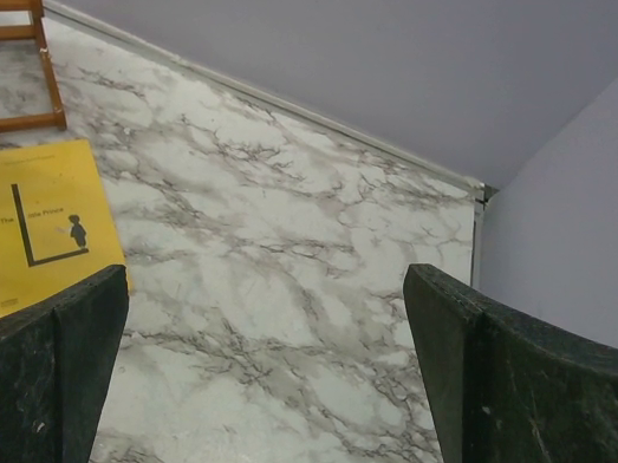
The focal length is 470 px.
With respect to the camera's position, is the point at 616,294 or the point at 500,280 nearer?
the point at 616,294

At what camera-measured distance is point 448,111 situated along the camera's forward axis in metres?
0.688

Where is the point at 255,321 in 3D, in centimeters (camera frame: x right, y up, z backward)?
(-6.1, -10.2, -53.1)

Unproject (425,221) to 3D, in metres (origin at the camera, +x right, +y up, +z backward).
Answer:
(0.170, 0.015, -0.688)

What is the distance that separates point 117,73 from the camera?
65.8 centimetres

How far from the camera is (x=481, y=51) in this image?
605mm

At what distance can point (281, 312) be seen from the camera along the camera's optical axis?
546 mm

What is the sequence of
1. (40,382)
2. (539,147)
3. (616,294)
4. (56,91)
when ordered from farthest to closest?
(539,147) → (56,91) → (616,294) → (40,382)

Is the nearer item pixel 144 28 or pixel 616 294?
pixel 616 294

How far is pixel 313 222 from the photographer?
2.052ft

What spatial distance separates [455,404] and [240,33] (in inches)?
26.02

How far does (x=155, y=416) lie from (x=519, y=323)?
43.4cm

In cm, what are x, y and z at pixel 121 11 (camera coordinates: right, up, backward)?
(-28.8, 33.8, -68.4)

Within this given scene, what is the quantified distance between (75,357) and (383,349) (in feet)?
1.604

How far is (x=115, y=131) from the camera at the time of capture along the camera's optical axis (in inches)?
23.76

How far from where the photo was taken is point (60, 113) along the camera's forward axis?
0.555 m

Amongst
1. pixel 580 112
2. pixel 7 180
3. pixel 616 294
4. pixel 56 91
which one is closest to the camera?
pixel 616 294

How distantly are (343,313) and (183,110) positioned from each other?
0.364 meters

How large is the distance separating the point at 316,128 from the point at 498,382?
0.658m

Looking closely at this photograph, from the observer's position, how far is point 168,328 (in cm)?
49.6

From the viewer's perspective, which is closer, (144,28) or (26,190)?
(26,190)

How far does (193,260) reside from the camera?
0.544 metres

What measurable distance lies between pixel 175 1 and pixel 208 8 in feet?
0.167
